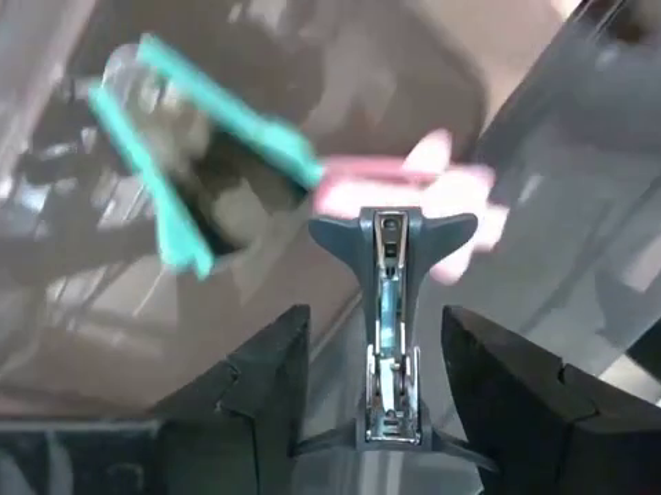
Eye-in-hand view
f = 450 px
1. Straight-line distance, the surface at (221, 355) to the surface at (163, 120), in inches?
Approximately 4.2 in
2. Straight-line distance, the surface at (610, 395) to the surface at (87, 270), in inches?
Approximately 6.0 in
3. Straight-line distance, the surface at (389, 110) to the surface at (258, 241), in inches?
Approximately 2.6 in
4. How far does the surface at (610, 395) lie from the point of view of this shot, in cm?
Approximately 6.2 cm
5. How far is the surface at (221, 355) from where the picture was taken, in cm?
Approximately 19.3 cm
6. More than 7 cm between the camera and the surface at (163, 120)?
Yes
